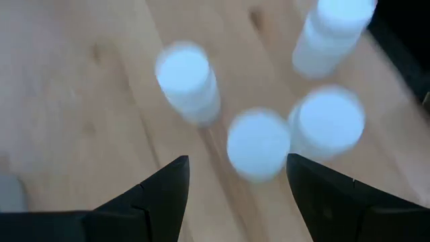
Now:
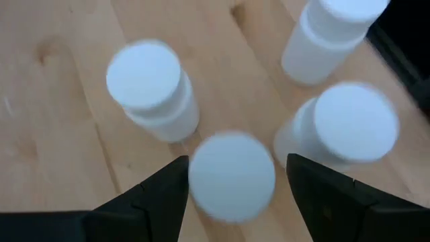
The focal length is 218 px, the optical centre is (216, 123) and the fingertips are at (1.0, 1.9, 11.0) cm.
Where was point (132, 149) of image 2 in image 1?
[168, 131]
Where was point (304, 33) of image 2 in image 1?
[307, 36]
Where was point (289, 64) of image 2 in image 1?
[299, 61]
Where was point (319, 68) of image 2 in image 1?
[322, 65]
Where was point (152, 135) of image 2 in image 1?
[185, 119]
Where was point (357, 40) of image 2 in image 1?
[352, 42]
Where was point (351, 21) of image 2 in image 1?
[345, 26]
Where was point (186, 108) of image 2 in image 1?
[212, 99]
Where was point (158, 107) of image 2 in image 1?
[191, 92]
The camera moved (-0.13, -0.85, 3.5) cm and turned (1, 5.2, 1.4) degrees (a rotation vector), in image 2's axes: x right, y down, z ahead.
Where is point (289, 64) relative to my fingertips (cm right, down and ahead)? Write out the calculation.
Match in image 1: (299, 61)
Lens distortion: small
Corrected for the turn = (299, 61) rotated by (-1, -5.2, -1.4) degrees = (275, 65)
Shift in x = 275 − 289 = -14 px
Pixels from centre = 275 − 216 = 59 px
Depth = (focal length × move right − pixels from centre × move ahead) / shift = (218 × (-0.13) − 59 × 3.5) / (-14) = (-28.34 − 206.5) / (-14) = -234.84 / (-14) = 16.8 cm
Right of the camera = (x − centre x) × depth / focal length = (289 − 216) × 16.8 / 218 = 5.6 cm
Down from the camera = (y − centre y) × depth / focal length = (64 − 123) × 16.8 / 218 = -4.5 cm
From the fingertips = (right, down, depth) − fingertips = (5.6, -4.5, 16.8) − (1.0, 1.9, 11.0) = (4.6, -6.4, 5.8) cm
Would closing now pinch that exact spot? no
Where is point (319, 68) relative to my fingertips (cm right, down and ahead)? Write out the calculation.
Match in image 1: (322, 65)
Lens distortion: small
Corrected for the turn = (322, 65) rotated by (-1, -5.2, -1.4) degrees = (297, 69)
Shift in x = 297 − 319 = -22 px
Pixels from centre = 297 − 216 = 81 px
Depth = (focal length × move right − pixels from centre × move ahead) / shift = (218 × (-0.13) − 81 × 3.5) / (-22) = (-28.34 − 283.5) / (-22) = -311.84 / (-22) = 14.2 cm
Right of the camera = (x − centre x) × depth / focal length = (319 − 216) × 14.2 / 218 = 6.7 cm
Down from the camera = (y − centre y) × depth / focal length = (68 − 123) × 14.2 / 218 = -3.6 cm
From the fingertips = (right, down, depth) − fingertips = (6.7, -3.6, 14.2) − (1.0, 1.9, 11.0) = (5.7, -5.5, 3.2) cm
Would closing now pinch that exact spot? no
